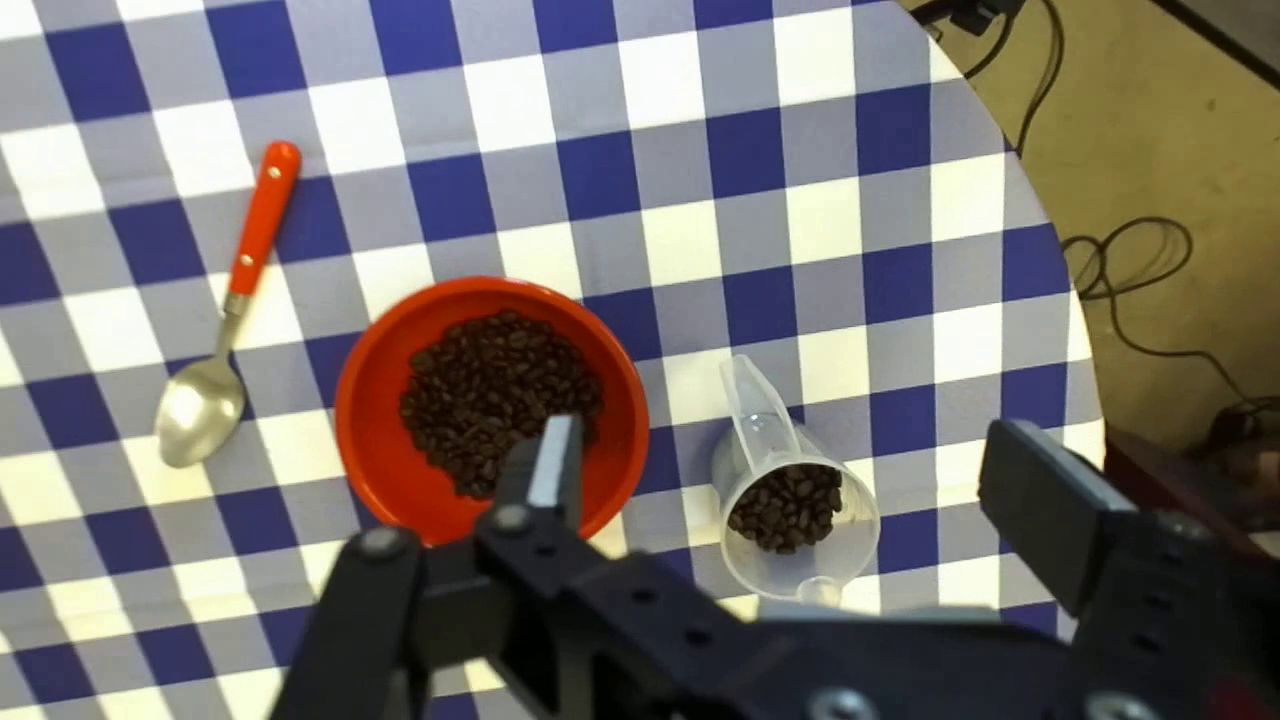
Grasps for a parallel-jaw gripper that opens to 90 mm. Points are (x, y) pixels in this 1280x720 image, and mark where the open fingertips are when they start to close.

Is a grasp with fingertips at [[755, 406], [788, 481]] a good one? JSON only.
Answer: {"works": true}

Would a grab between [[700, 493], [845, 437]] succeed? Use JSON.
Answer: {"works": true}

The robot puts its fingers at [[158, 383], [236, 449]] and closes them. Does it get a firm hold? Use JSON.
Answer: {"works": true}

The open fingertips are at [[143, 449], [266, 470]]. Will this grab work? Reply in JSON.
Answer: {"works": false, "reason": "slips"}

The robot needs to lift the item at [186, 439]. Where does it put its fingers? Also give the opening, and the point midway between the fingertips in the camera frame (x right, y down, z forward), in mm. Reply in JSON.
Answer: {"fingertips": [[154, 396], [255, 433]], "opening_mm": 60, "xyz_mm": [-258, 33, 437]}

